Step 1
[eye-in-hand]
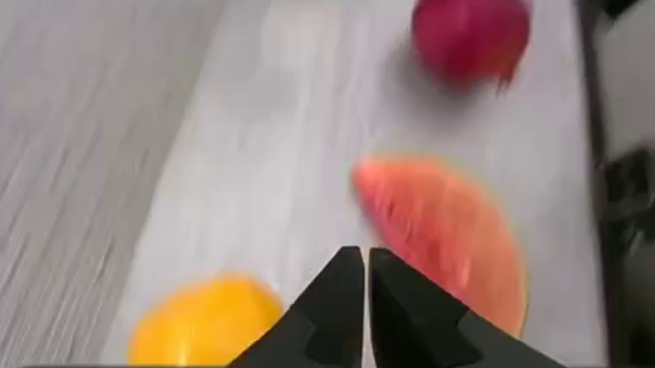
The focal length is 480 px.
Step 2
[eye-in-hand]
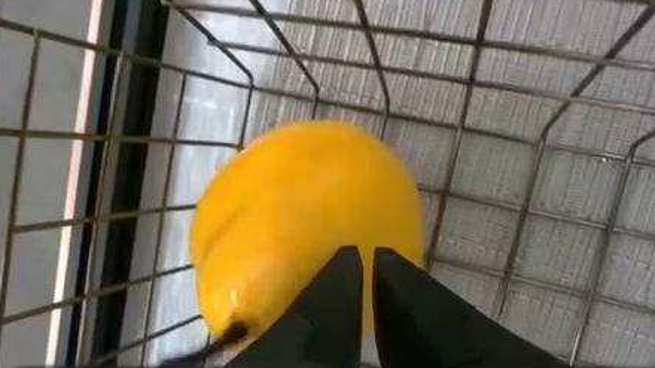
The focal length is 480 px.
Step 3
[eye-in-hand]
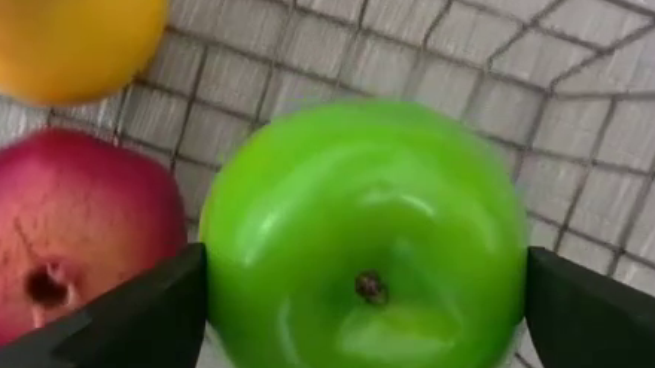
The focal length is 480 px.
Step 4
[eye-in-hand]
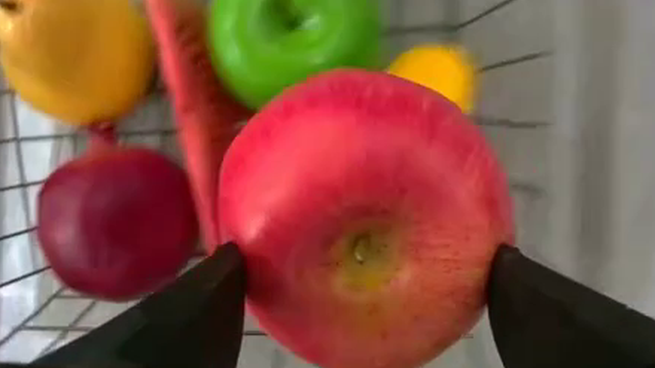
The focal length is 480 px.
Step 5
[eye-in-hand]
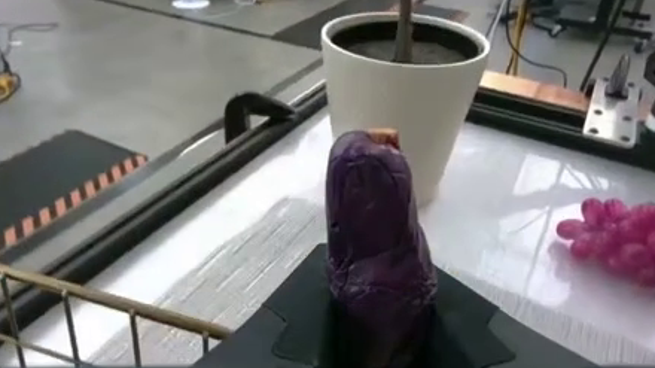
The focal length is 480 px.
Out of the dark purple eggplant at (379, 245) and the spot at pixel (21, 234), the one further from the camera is the spot at pixel (21, 234).
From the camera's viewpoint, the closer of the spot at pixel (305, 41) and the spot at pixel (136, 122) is the spot at pixel (136, 122).
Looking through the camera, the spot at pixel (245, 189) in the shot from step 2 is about 12 centimetres away.
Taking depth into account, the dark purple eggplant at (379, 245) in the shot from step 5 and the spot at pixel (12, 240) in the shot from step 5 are 181 centimetres apart.
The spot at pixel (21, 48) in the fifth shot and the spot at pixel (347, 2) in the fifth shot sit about 231 centimetres from each other.
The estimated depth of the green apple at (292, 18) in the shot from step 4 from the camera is 20 centimetres.
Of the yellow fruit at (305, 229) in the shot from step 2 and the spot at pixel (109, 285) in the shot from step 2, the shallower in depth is the yellow fruit at (305, 229) in the shot from step 2.
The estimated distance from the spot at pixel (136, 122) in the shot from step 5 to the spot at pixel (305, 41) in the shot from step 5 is 135 centimetres.
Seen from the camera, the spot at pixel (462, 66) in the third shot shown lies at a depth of 20 centimetres.
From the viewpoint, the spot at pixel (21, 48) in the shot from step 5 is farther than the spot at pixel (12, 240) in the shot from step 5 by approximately 136 centimetres.
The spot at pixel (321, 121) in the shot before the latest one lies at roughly 10 centimetres from the camera.
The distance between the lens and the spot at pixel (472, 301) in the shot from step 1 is 26 centimetres.
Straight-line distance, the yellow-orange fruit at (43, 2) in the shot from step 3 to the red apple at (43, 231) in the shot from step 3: 6 centimetres.
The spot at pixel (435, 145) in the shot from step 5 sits 37 centimetres from the camera.
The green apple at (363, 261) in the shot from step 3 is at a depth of 10 centimetres.
